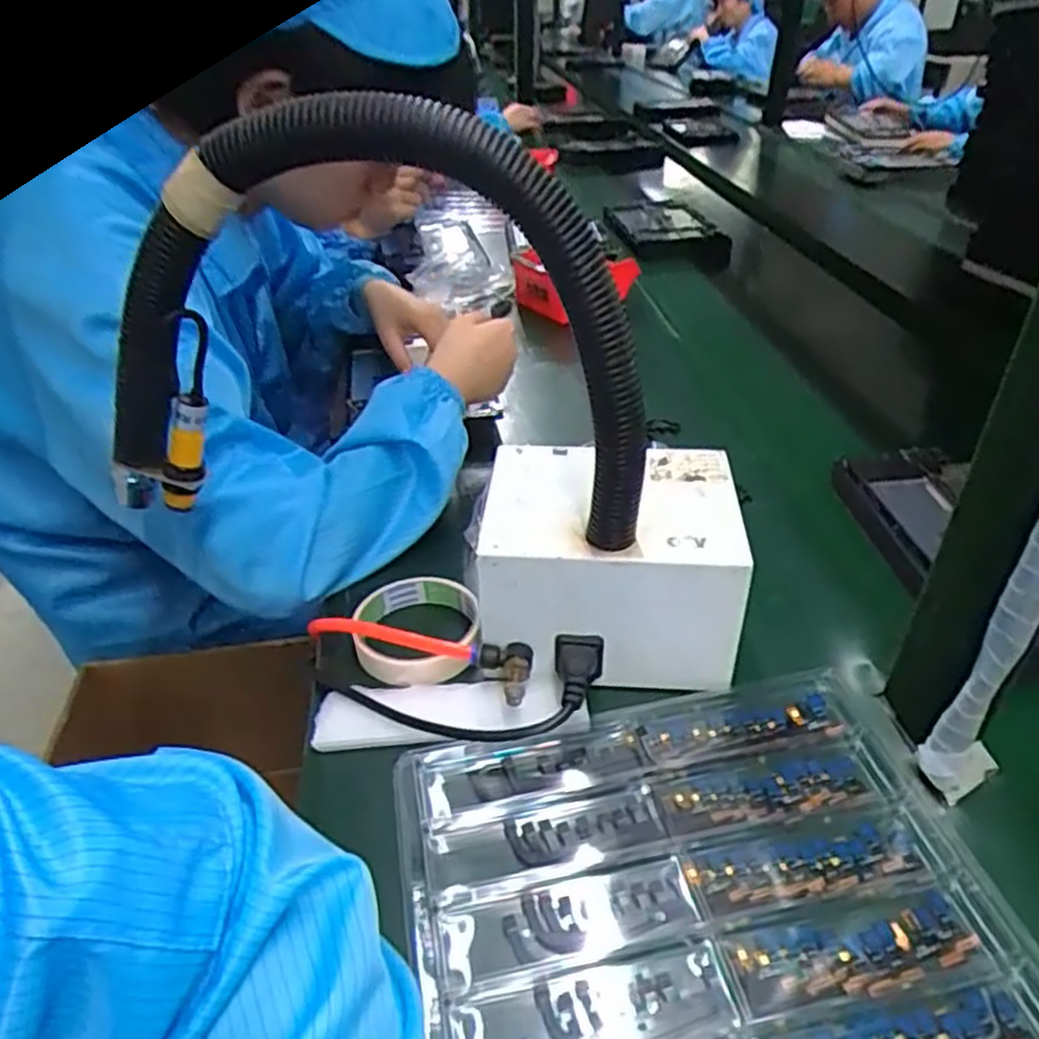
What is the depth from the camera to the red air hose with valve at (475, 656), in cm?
49.0
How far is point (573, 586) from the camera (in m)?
0.449
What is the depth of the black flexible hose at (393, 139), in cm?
39.8
